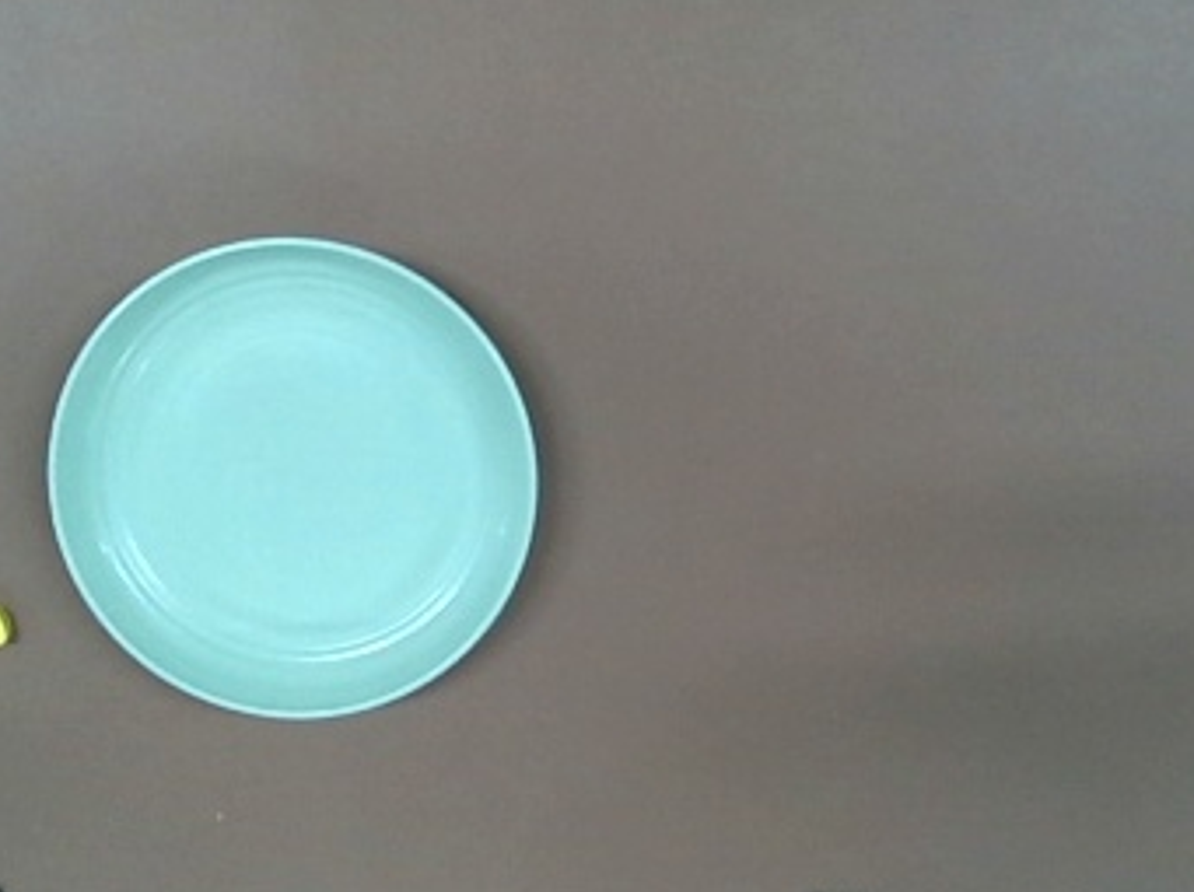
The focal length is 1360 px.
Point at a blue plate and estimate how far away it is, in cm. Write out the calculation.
Pixel: (295, 466)
Endpoints: (50, 477), (537, 477)
Span in the image = 537 − 50 = 487 px
True span ≈ 19.8 cm
Distance = focal length × true span ÷ span in the image = 1360 × 19.8 ÷ 487 = 55.3 cm
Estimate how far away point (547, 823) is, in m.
0.598
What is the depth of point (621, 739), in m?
0.591
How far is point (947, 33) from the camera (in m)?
0.542
